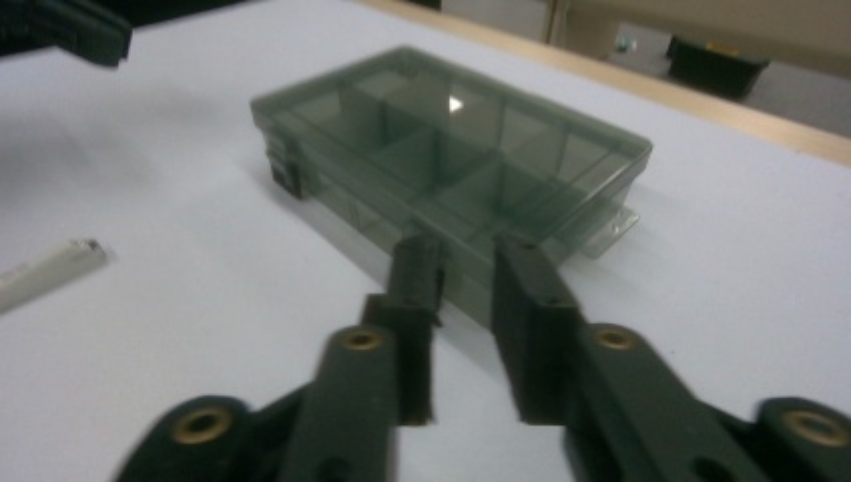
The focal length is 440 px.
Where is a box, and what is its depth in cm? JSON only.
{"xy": [452, 165], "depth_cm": 25.7}
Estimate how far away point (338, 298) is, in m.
0.22
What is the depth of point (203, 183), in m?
0.28
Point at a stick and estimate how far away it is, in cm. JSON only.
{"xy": [49, 272], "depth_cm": 21.7}
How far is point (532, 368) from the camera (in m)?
0.07
